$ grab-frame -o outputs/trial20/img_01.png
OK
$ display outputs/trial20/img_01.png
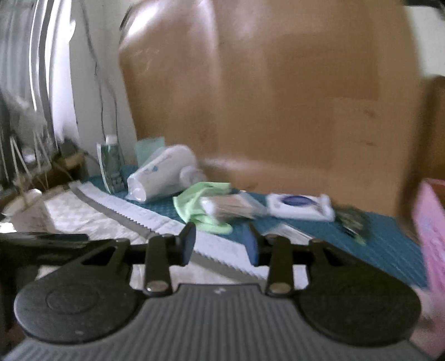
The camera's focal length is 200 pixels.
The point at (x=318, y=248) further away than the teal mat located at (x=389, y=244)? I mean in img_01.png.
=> no
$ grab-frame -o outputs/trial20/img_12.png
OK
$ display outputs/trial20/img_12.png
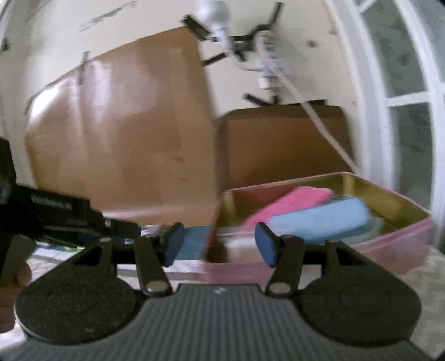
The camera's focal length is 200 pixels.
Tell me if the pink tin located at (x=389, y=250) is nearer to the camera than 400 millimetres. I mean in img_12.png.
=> yes
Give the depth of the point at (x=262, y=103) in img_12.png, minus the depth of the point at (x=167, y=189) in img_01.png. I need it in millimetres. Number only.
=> 83
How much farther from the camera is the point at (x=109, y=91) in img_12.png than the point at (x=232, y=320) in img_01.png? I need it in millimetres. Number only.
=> 444
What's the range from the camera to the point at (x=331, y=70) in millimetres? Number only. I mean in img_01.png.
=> 274
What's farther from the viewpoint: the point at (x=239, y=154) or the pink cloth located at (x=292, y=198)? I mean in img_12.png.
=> point at (x=239, y=154)
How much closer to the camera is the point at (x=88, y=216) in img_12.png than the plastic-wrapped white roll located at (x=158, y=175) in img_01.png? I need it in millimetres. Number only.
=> 246
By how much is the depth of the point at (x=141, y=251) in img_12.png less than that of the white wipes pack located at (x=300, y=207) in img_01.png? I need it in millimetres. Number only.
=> 224
